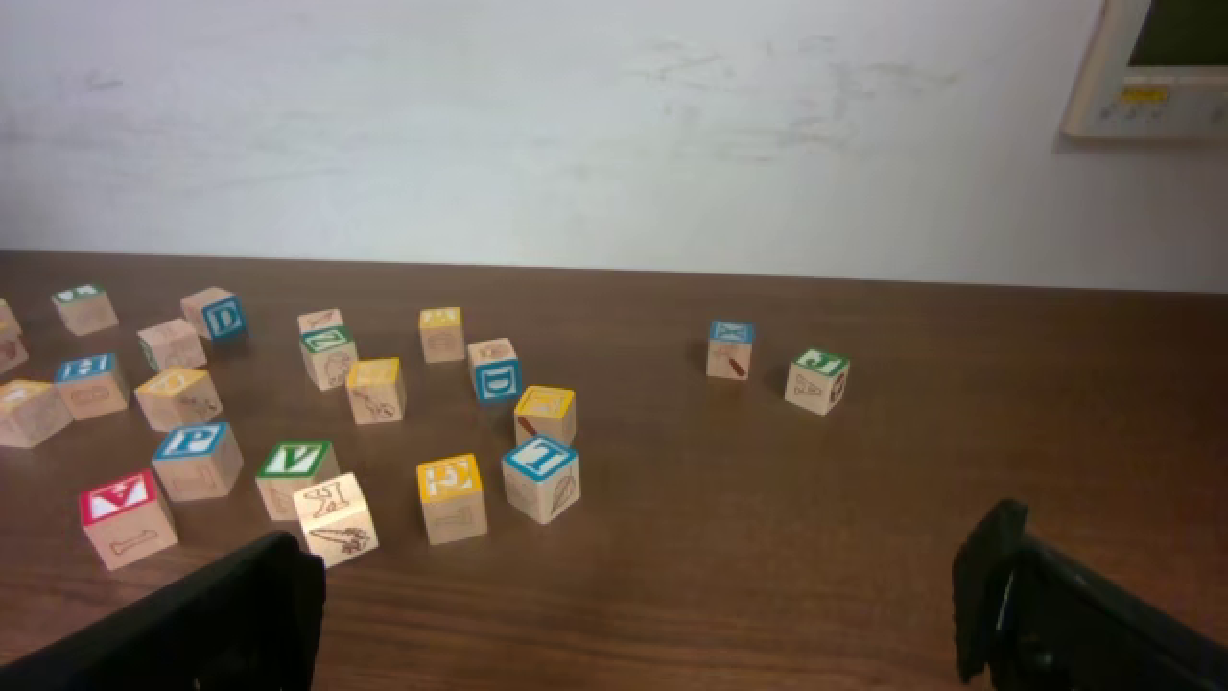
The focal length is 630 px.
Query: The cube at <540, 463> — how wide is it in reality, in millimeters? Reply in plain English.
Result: The span of the cube at <540, 463> from edge to edge is 45mm.
